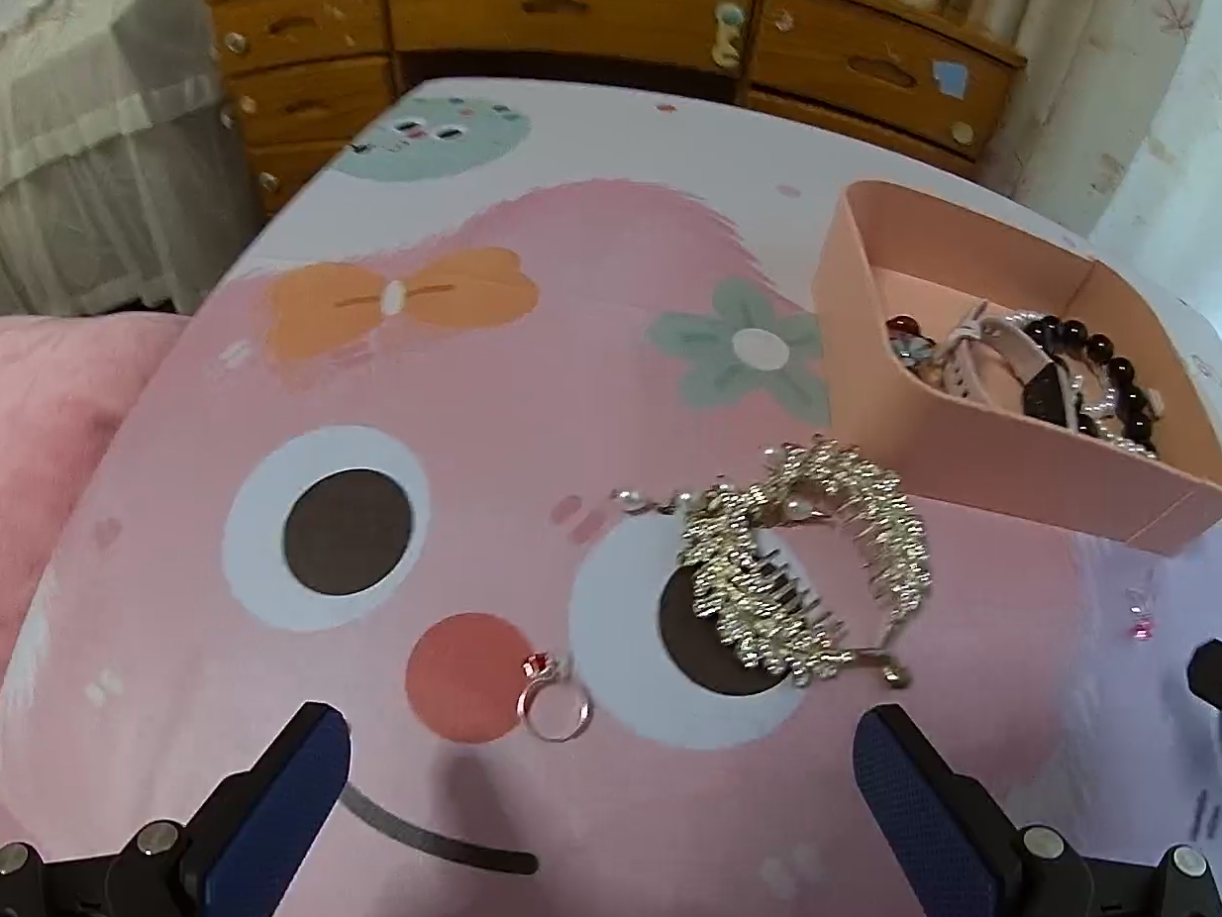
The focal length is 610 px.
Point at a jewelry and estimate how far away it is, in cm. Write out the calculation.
Pixel: (546, 669)
Edges: (520, 693), (592, 705)
Span in pixels = √((592 − 520)² + (705 − 693)²) = 73 px
Real span ≈ 1.8 cm
Distance from the camera = focal length × real span ÷ span in pixels = 610 × 1.8 ÷ 73 = 15.0 cm
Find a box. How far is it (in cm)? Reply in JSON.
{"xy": [914, 254], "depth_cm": 22.4}
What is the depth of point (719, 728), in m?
0.145
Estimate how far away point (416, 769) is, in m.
0.137
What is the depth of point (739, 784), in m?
0.138
